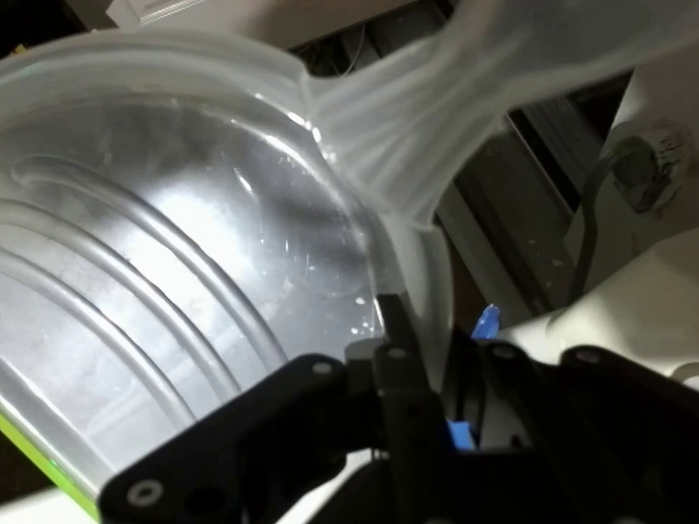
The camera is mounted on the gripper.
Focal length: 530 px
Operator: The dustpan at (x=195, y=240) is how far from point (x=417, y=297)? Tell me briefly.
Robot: The Euclidean distance from point (x=417, y=297) to the dustpan at (x=195, y=240) measures 8.7cm.
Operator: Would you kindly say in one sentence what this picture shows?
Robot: The picture shows a close-up of a black gripper at the edge of a clear, ridged plastic object that looks like a dustpan.
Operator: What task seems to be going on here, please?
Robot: The gripper seems to be grasping or handling a clear plastic dustpan.
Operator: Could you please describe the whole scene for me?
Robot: A clear plastic object that looks like a dustpan, with raised curved ridges, a bright green edge and a translucent handle, fills much of the view. Black gripper parts with some blue pieces reach in from the bottom, close to the rim of the object. Behind it are pale surfaces, a cable and a dark, cluttered area.
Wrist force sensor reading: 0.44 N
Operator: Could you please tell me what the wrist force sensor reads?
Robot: The wrist force sensor reads 0.44 N.
